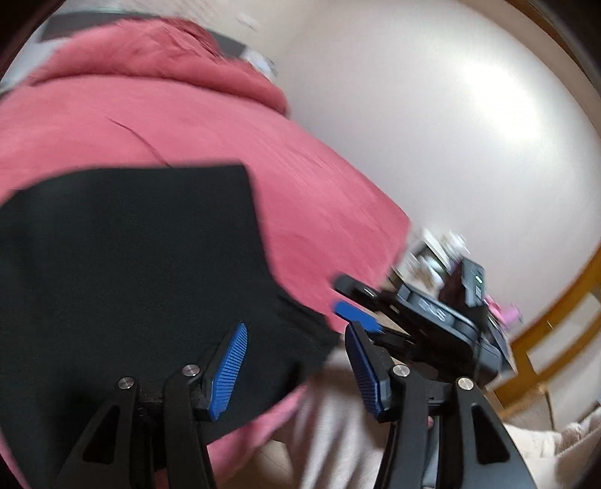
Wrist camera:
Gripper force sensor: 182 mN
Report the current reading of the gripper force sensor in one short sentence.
The gripper force sensor reads 182 mN.
Give the depth of the pink plush bed cover @ 187,124 relative to the camera.
Looking through the camera, the pink plush bed cover @ 187,124 is about 41.2 cm away.
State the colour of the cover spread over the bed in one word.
Pink
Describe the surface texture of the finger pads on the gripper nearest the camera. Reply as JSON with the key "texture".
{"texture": "ridged"}
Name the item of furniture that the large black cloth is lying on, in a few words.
on the bed
